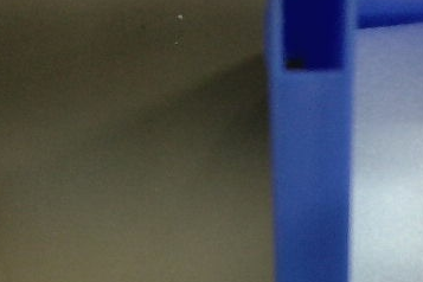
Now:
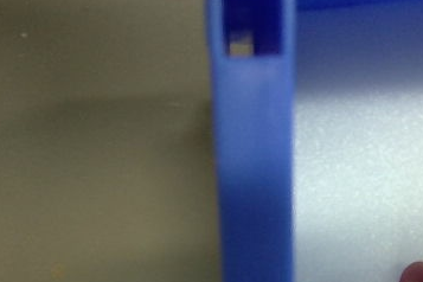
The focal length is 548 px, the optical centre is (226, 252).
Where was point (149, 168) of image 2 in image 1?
hidden
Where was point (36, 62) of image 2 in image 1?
[198, 47]
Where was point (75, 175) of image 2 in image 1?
[239, 188]
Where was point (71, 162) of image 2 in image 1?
[236, 171]
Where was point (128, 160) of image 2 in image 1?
hidden
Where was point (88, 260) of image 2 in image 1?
out of view
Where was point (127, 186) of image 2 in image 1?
hidden
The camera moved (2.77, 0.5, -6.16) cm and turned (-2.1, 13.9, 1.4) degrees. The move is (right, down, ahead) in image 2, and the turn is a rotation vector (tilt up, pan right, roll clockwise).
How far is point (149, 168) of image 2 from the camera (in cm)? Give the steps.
Same point in image 1: hidden, so can't triangulate
Estimated depth ~ 28.1 cm
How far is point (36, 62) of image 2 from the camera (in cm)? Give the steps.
Same point in image 1: (198, 47)
Lens distortion: small
Corrected for the turn = (198, 47) rotated by (2.1, -13.9, -1.4) degrees = (53, 16)
Shift in y = 16 - 62 = -46 px
Pixels from centre = 16 - 252 = -236 px
Depth = (focal length * move down - pixels from centre * move ahead) / shift = (548 * 0.5 - (-236) * (-6.16)) / (-46) = (274 - 1453.76) / (-46) = -1179.76 / (-46) = 25.6 cm
